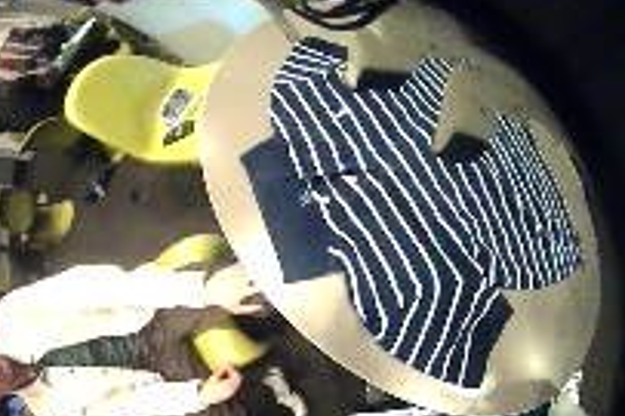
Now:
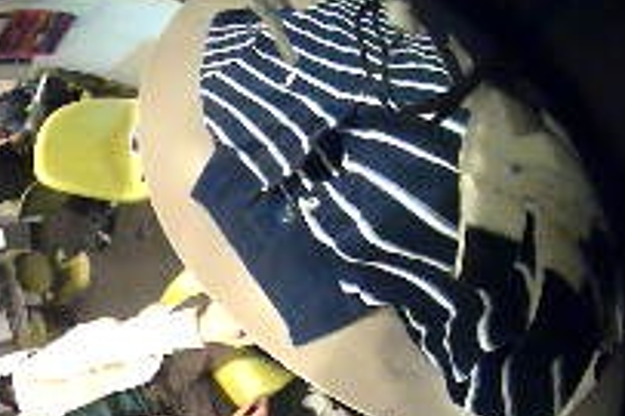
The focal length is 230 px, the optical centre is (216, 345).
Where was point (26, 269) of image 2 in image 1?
[9, 206]
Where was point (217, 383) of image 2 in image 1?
[195, 348]
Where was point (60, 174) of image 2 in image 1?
[89, 117]
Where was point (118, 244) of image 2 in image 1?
[110, 199]
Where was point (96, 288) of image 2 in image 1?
[74, 238]
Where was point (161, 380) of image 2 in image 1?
[146, 334]
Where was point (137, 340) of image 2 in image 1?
[136, 290]
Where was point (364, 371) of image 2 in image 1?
[347, 333]
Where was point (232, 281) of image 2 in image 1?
[261, 251]
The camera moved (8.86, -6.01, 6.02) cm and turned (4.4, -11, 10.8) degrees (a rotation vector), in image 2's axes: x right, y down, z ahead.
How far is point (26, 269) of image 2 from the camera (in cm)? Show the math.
Match in image 1: (9, 206)
Lens distortion: too large to triangulate
Estimated depth ≈ 177.7 cm
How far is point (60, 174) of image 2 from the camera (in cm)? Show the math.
Match in image 1: (89, 117)
Lens distortion: too large to triangulate
Estimated depth ≈ 61.7 cm
